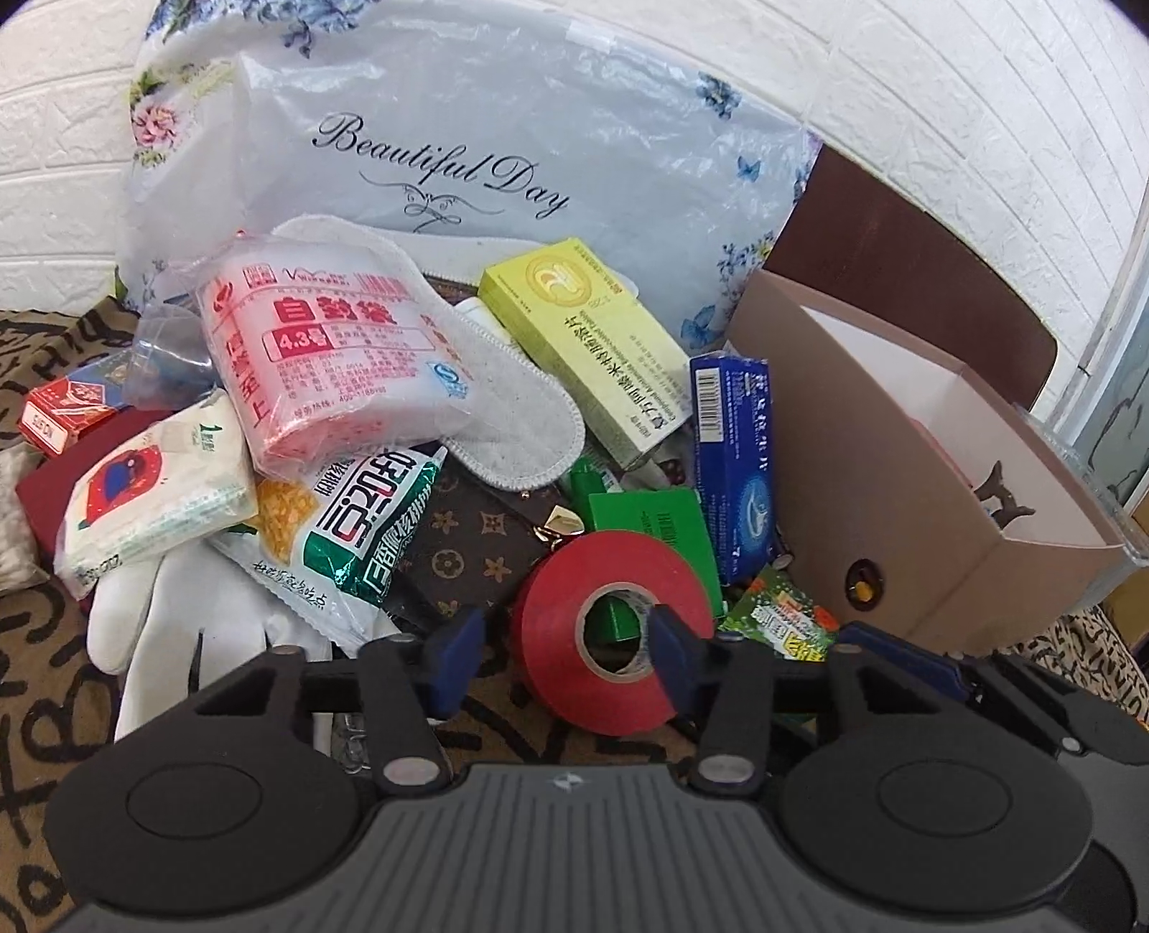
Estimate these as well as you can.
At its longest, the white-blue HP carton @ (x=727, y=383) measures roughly 10.9 cm.
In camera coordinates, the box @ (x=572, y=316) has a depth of 24.7 cm.
